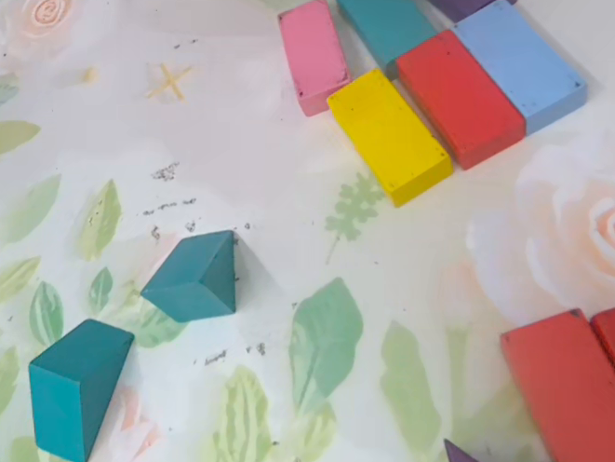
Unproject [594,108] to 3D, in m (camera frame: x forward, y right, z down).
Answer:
(0.289, 0.123, -0.052)

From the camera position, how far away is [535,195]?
0.922 feet

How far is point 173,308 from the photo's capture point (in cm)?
28.6

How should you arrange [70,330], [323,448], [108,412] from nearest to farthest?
[323,448]
[108,412]
[70,330]

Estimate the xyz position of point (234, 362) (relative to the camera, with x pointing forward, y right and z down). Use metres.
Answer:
(0.286, -0.034, 0.053)

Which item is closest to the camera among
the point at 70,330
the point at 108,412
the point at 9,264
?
the point at 108,412

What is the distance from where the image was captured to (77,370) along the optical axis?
10.82 inches

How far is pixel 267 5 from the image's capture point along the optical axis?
364 millimetres

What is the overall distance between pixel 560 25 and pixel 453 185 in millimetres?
94

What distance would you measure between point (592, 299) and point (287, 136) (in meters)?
0.15

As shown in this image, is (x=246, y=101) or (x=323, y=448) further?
(x=246, y=101)

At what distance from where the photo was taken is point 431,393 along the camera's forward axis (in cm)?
26.2

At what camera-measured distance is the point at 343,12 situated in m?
0.34

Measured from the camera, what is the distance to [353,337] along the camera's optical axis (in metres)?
0.28

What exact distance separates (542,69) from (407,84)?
0.190 feet

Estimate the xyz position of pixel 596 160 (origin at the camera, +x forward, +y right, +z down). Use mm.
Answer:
(280, 118, -29)

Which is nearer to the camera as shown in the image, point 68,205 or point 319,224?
point 319,224

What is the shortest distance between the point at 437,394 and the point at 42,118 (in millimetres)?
276

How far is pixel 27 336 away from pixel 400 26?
0.24 meters

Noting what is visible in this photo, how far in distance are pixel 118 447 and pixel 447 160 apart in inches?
7.38

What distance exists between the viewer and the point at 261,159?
0.32m

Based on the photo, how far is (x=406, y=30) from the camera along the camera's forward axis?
313 mm

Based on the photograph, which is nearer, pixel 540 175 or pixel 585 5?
pixel 540 175
